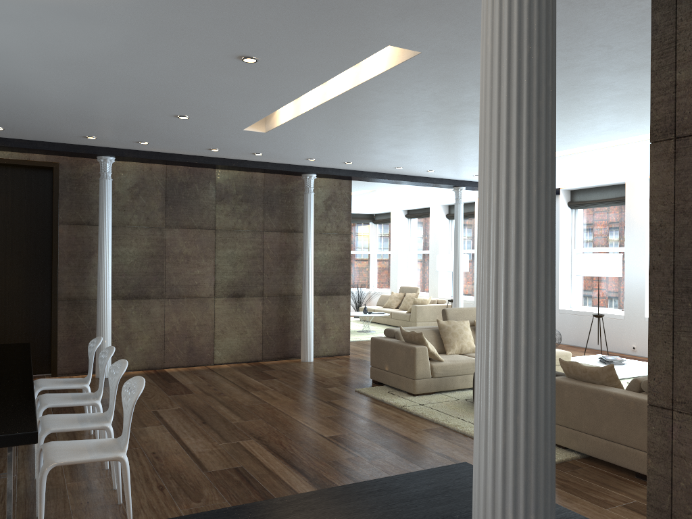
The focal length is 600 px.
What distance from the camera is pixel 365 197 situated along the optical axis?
44.4 ft

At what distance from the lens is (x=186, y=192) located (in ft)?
28.3

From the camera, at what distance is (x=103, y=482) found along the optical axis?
4.17 meters

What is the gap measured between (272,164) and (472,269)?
7.13 meters

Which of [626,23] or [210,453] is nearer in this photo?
[626,23]

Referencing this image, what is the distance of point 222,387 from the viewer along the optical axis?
732cm

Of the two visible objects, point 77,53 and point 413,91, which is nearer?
point 77,53

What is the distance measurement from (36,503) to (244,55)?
3.26 m

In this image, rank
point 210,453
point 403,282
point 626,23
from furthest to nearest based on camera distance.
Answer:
point 403,282 > point 210,453 > point 626,23

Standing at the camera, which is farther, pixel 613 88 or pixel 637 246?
pixel 637 246

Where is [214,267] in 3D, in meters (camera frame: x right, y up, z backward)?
(-1.94, -0.11, -8.84)

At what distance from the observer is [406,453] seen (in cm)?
489

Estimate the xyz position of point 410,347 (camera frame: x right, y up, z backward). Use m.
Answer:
(0.74, -1.02, -6.91)

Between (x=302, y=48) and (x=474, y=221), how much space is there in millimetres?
10896

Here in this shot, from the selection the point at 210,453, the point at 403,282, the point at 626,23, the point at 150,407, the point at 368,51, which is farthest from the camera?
the point at 403,282

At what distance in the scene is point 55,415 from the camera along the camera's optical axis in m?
4.23

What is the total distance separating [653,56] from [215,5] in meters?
2.29

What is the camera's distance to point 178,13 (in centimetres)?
349

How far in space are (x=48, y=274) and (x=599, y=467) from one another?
6.98 metres

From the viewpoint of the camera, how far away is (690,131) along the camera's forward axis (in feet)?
7.13

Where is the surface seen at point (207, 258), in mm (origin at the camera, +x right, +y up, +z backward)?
(-2037, 15, -8790)

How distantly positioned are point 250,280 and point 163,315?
53.9 inches

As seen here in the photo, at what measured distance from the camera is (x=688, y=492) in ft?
7.10
